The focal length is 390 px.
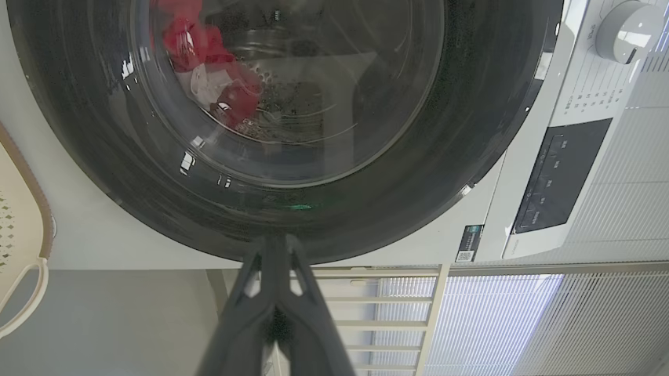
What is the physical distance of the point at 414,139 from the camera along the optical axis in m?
0.404

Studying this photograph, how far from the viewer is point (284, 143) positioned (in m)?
0.482

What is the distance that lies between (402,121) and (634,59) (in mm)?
227

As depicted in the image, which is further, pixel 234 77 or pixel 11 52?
pixel 234 77

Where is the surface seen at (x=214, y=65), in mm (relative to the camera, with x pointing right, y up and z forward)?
(-143, 148, 447)

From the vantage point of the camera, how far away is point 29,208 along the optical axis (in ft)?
1.360

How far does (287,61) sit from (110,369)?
2.569ft

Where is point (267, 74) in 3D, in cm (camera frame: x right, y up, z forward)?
(-8.3, 14.0, 47.0)

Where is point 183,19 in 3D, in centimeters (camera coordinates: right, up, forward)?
(-16.4, 18.6, 40.1)

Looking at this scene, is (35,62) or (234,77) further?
(234,77)

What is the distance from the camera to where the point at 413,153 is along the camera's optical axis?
0.409 m

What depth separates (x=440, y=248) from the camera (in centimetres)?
50.8

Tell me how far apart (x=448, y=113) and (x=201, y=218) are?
0.274 metres

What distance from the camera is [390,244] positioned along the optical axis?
49.3 centimetres

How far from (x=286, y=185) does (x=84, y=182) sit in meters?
0.242

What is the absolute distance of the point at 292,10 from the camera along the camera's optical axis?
426 millimetres

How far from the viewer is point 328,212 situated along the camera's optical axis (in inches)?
17.01

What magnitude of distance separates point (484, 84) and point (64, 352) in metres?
0.788

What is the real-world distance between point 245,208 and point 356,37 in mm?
219

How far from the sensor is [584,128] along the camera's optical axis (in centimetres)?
46.0

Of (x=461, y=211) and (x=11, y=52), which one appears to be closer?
(x=11, y=52)
